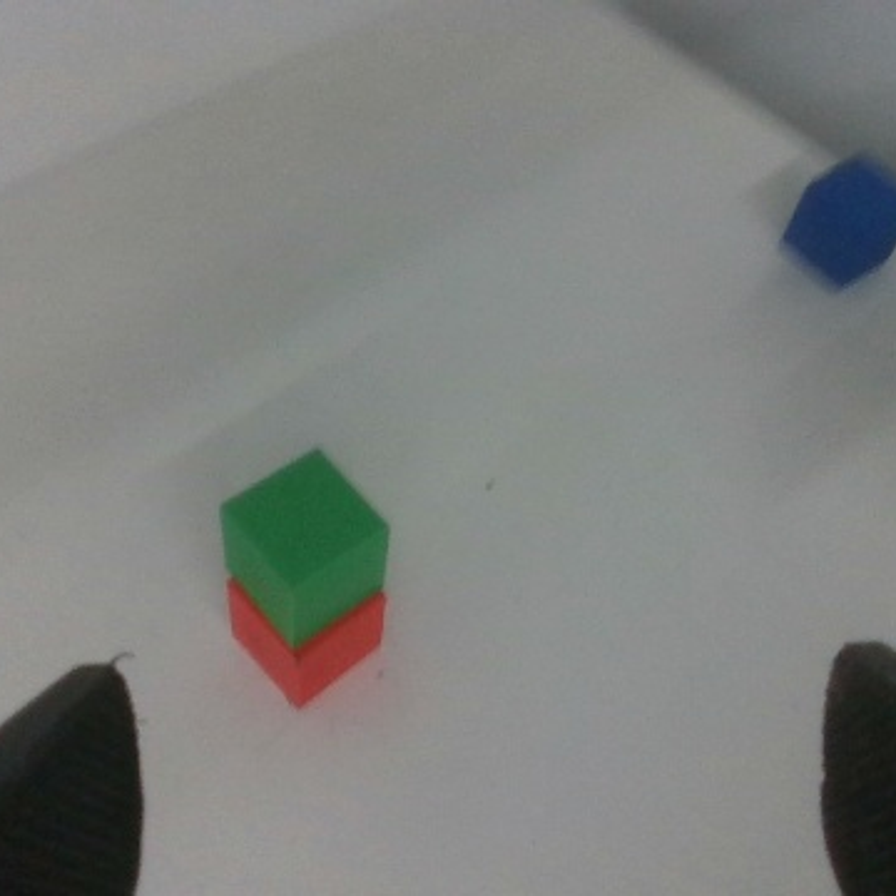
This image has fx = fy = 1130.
Forward gap along the gripper's axis between gripper tips and the green cube? I need it in cm.
~29.6cm
How far do I shift left or right to line up with the green cube? I need it in cm.
Left by 5.7cm
